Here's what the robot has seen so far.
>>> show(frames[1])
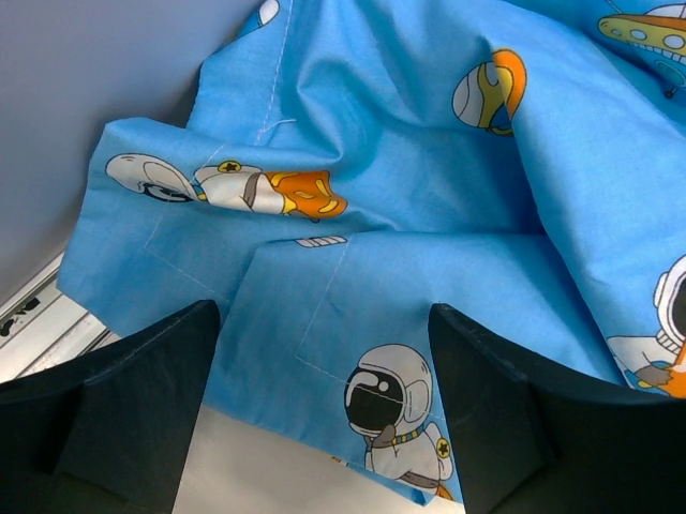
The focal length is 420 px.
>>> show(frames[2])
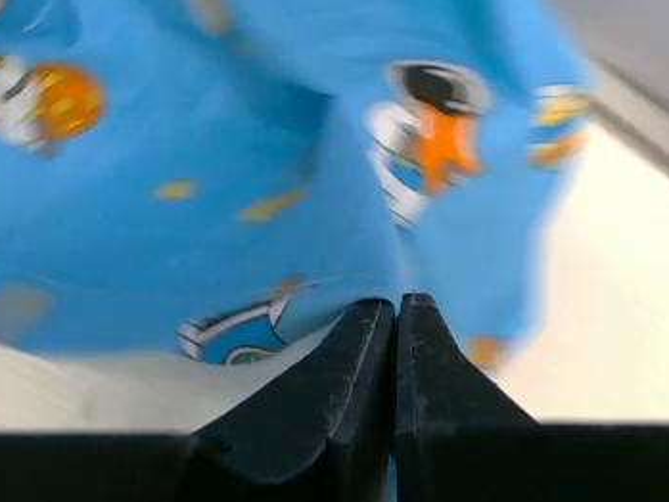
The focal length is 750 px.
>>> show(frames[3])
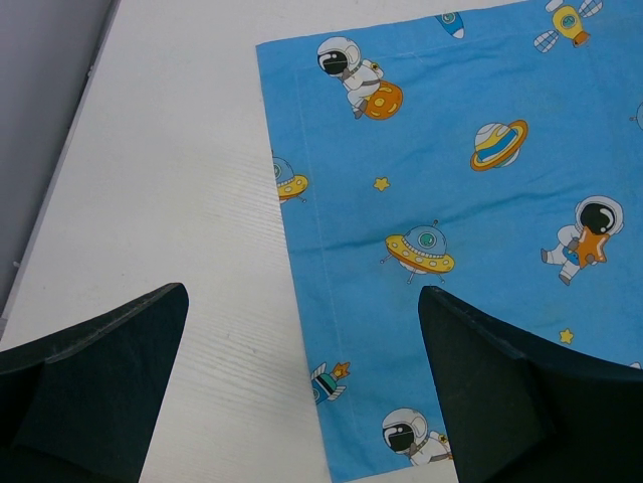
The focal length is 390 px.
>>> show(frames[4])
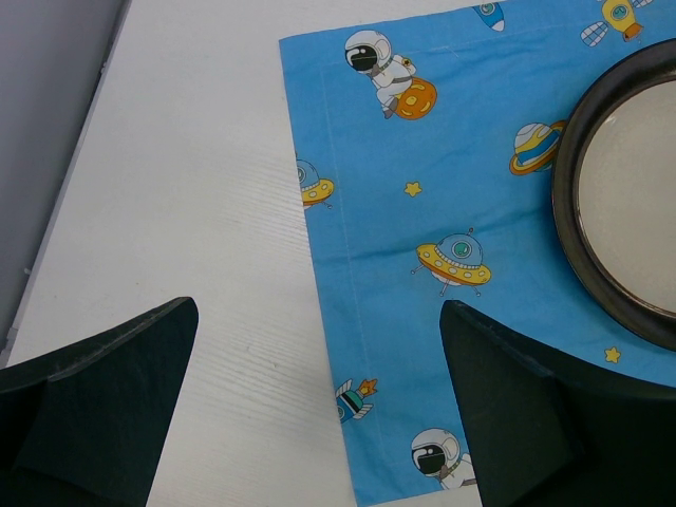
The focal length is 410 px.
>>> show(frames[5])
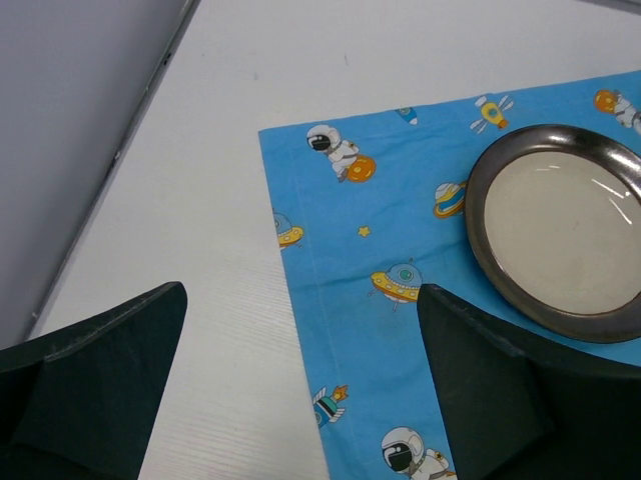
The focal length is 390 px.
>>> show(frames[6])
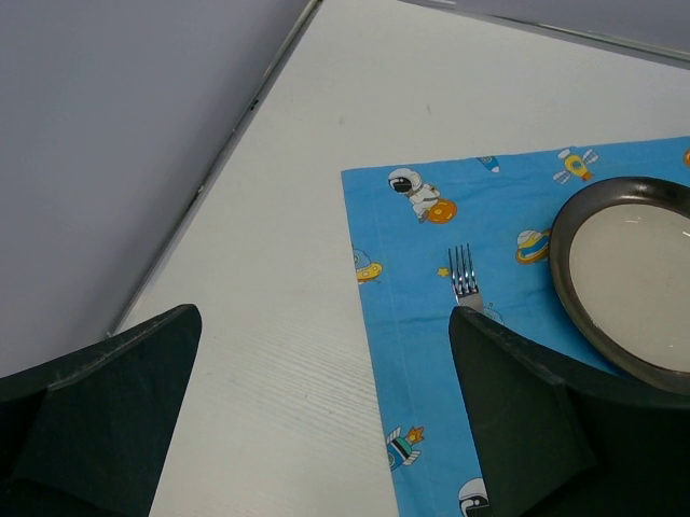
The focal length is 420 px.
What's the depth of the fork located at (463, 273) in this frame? 40.7 cm
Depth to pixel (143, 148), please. 39.7 cm
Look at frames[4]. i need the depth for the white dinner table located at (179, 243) 31.8 cm
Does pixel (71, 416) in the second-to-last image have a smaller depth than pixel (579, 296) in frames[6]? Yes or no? yes
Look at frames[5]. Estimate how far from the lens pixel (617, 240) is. 39.2 cm
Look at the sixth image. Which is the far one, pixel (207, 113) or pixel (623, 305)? pixel (207, 113)
